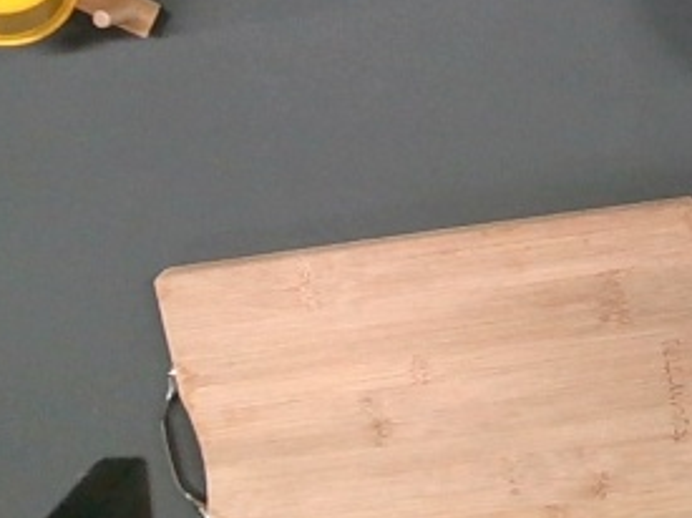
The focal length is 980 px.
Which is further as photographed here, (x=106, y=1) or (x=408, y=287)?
(x=408, y=287)

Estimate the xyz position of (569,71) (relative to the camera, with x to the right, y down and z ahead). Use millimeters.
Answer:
(132, -110, 557)

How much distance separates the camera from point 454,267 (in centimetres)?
59.1

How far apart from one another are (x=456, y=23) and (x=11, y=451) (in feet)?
1.312

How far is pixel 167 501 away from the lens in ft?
2.237

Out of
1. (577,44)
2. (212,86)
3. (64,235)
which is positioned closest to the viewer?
(577,44)

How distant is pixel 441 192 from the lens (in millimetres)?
591

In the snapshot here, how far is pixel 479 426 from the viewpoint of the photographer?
2.035 ft

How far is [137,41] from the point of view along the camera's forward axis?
0.591m

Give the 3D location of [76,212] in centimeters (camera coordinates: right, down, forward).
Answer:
(-16.2, -3.0, 62.9)

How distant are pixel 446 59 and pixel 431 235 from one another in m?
0.106

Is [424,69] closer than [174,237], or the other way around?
[424,69]

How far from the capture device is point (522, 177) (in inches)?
22.86

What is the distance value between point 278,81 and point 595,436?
294mm

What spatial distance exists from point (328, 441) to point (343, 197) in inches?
6.15

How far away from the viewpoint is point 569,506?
630mm

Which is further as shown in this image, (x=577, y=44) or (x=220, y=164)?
(x=220, y=164)

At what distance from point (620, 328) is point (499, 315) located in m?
0.074

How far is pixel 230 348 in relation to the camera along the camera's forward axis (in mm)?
628

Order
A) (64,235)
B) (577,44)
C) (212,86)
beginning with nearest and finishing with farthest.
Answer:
(577,44) < (212,86) < (64,235)

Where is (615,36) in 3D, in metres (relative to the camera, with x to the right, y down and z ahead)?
(0.157, -0.130, 0.547)

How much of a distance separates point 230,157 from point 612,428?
0.290 meters

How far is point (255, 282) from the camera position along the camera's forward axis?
613 mm
